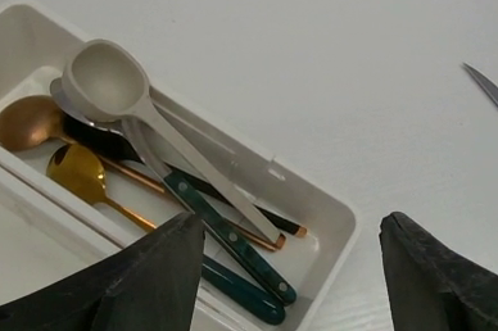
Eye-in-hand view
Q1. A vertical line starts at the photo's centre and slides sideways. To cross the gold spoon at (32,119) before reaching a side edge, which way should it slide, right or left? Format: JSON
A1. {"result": "left"}

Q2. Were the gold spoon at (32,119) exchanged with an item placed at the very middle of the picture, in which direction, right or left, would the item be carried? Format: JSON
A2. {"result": "left"}

